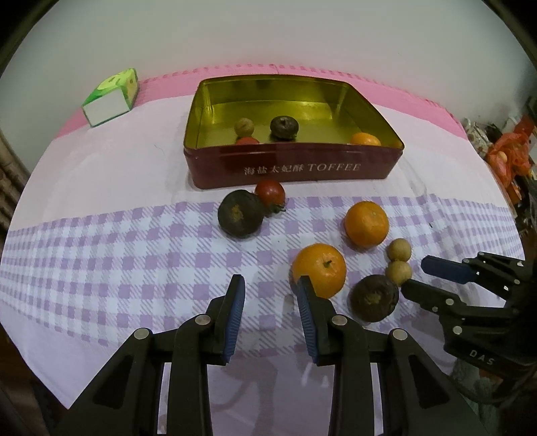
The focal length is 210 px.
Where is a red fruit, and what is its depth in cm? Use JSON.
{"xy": [271, 193], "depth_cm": 17.3}
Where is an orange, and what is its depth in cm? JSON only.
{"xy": [321, 262], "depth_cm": 13.6}
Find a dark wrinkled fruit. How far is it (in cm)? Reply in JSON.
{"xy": [373, 297], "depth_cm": 13.5}
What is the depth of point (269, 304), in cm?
15.0
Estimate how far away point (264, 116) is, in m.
0.266
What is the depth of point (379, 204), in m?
0.204
